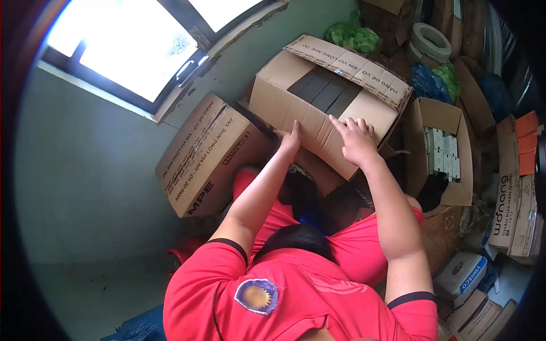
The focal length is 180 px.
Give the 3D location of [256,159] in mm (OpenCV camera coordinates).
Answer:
(-104, -60, 684)

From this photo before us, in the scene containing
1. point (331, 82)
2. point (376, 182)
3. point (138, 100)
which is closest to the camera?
point (376, 182)

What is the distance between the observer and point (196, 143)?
0.631m

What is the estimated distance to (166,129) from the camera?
59.8cm

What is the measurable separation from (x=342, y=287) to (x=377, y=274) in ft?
0.653

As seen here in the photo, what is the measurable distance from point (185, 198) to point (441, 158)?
1.134 m

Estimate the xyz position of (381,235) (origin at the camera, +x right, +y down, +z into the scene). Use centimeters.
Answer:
(22.0, 13.4, 32.6)

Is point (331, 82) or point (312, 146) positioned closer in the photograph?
point (312, 146)

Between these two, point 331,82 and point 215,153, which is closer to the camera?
point 215,153

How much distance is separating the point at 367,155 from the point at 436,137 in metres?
0.585

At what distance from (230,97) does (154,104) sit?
14.20 inches

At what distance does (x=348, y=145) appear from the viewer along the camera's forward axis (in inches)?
15.93

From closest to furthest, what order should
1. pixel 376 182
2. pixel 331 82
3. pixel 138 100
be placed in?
1. pixel 376 182
2. pixel 138 100
3. pixel 331 82

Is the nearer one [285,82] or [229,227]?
[229,227]

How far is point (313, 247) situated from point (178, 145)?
66.1 cm

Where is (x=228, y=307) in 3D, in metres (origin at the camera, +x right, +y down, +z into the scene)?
(-0.065, 0.159, 0.157)

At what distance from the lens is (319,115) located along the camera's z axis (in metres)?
0.483

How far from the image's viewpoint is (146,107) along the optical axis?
0.525 metres

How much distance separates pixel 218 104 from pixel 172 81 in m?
0.243

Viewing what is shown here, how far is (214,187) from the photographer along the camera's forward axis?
638 mm

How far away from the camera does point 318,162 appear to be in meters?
0.684

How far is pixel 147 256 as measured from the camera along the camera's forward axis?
945mm

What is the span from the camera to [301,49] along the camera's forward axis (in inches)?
20.46
